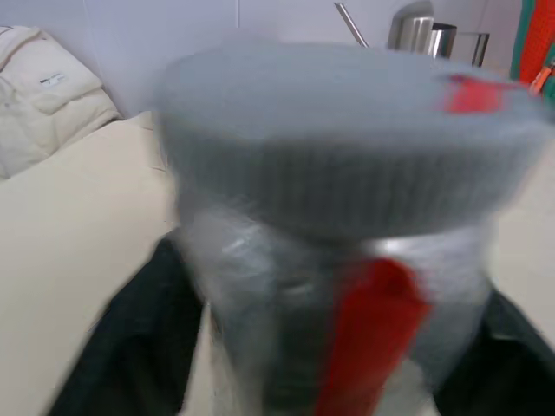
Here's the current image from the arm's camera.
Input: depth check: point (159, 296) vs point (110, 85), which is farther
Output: point (110, 85)
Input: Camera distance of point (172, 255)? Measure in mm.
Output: 72 millimeters
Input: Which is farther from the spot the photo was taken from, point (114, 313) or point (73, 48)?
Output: point (73, 48)
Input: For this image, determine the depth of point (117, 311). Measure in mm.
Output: 63 millimeters
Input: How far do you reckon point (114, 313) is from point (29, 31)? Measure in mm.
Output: 1135 millimeters
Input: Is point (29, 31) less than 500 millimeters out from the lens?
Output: no
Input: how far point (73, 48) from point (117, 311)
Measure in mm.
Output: 1013 millimeters
